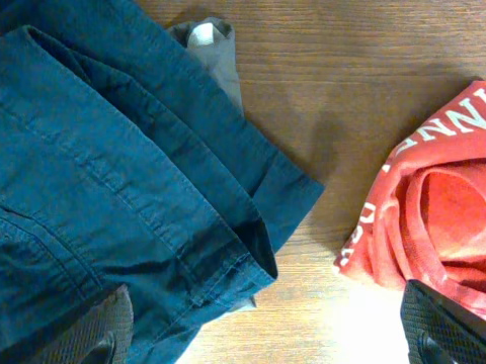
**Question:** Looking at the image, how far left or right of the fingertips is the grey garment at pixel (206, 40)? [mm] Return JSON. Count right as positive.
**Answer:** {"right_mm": -49}

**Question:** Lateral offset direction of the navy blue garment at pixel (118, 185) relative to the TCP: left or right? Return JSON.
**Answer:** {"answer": "left"}

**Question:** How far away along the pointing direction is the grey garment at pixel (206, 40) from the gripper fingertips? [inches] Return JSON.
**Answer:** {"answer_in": 8}

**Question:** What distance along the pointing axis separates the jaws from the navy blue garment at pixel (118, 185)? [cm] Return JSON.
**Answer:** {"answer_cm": 11}

